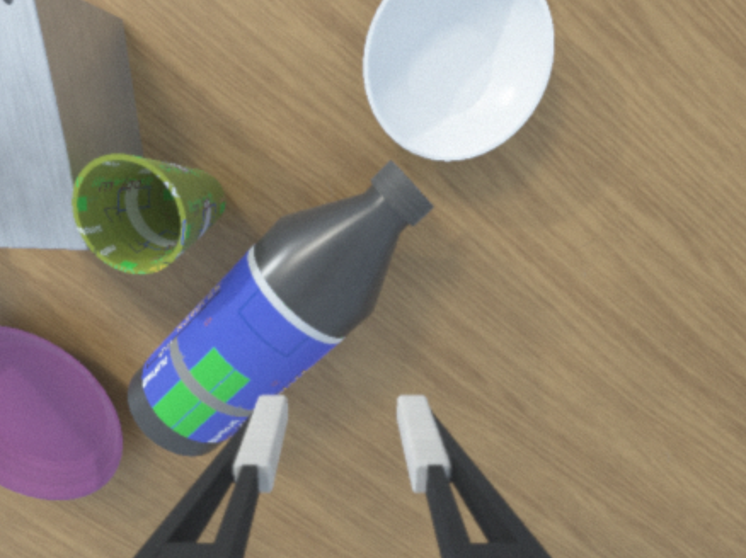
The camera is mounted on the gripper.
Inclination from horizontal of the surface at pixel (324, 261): 31 deg
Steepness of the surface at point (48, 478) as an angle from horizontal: 38 deg
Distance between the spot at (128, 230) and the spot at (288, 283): 88 millimetres
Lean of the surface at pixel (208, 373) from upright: 81 deg
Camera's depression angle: 73 deg
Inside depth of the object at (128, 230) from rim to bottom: 65 millimetres
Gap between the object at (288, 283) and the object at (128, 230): 22 millimetres
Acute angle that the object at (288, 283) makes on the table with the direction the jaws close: 45 deg
